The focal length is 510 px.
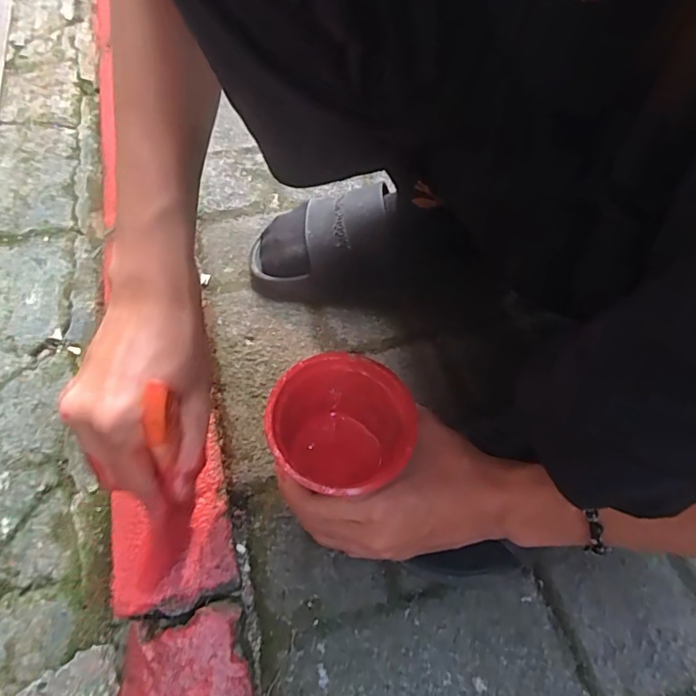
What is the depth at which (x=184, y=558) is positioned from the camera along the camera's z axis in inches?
14.34

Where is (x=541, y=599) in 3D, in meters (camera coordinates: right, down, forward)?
(0.141, 0.184, 0.370)

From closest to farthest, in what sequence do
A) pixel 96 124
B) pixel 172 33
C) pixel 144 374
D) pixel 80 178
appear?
pixel 144 374
pixel 172 33
pixel 80 178
pixel 96 124

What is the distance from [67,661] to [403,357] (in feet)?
1.135

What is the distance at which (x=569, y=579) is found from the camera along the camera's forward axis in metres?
0.376

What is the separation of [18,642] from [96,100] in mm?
663

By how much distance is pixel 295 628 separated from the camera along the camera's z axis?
36.0cm

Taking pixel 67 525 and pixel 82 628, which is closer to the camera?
pixel 82 628

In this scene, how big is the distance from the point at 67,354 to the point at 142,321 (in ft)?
0.810

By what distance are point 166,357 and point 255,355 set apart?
0.190m

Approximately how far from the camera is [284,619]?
36.3 cm

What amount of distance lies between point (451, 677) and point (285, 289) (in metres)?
0.350

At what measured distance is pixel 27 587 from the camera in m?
0.380

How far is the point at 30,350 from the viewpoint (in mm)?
482

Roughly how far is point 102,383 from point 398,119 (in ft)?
0.690

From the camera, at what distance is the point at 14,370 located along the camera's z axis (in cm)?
47.0

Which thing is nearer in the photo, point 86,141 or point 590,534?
point 590,534

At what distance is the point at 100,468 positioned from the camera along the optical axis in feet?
0.924

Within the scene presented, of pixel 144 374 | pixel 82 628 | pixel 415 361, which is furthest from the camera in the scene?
pixel 415 361

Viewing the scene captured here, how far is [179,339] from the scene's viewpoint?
0.951ft

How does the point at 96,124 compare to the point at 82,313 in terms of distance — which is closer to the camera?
the point at 82,313

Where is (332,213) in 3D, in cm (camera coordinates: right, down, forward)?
(-1.5, -13.1, 49.4)

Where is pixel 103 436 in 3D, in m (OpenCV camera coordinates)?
(-0.125, 0.045, 0.259)
